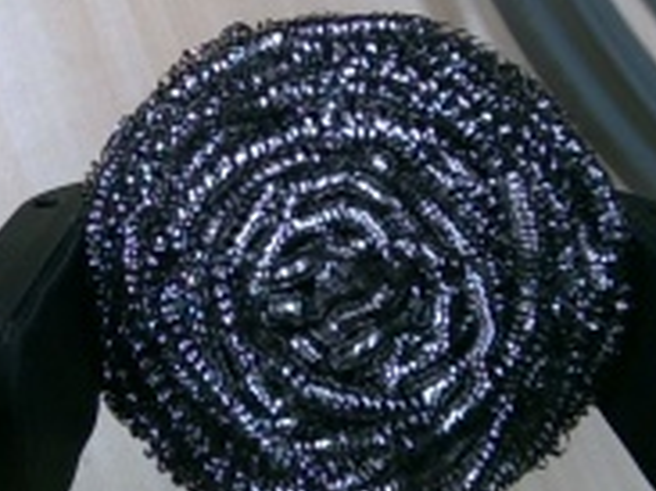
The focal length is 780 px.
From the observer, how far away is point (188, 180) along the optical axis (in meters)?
0.070

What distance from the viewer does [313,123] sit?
0.069 m

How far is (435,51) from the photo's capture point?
0.070 metres

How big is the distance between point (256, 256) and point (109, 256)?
16 mm

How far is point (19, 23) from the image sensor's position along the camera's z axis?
7.54 inches

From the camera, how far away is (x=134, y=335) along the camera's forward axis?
7.3 cm

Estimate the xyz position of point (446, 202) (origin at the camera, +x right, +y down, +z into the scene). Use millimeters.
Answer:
(10, -4, 69)

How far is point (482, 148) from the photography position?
70 millimetres

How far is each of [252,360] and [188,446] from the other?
1.1cm

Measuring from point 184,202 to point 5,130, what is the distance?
0.144 m

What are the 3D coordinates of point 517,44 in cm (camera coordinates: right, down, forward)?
(4.8, -5.2, 20.1)

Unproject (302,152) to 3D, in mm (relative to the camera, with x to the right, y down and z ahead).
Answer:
(-2, -8, 69)

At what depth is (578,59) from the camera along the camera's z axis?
20.1cm

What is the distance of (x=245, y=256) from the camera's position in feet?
0.226

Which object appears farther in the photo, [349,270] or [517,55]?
[517,55]

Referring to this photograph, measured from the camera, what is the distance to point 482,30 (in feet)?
0.657

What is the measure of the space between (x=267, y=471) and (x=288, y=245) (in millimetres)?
20

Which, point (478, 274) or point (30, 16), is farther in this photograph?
point (30, 16)

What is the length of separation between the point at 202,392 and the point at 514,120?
0.122 ft

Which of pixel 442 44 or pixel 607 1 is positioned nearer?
pixel 442 44

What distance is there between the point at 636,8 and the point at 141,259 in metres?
0.174
